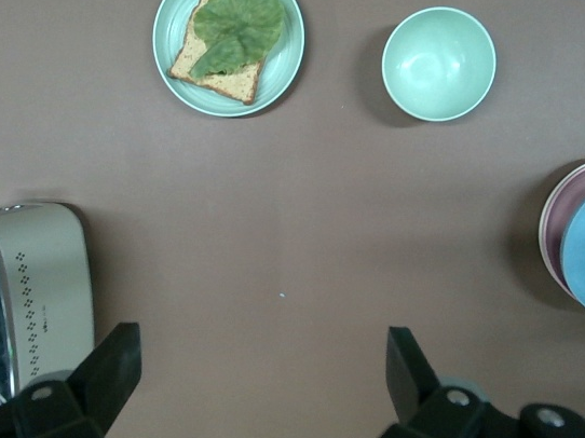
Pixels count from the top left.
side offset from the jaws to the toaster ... left: 28.3 centimeters
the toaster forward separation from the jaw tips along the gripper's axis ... 27.4 centimeters
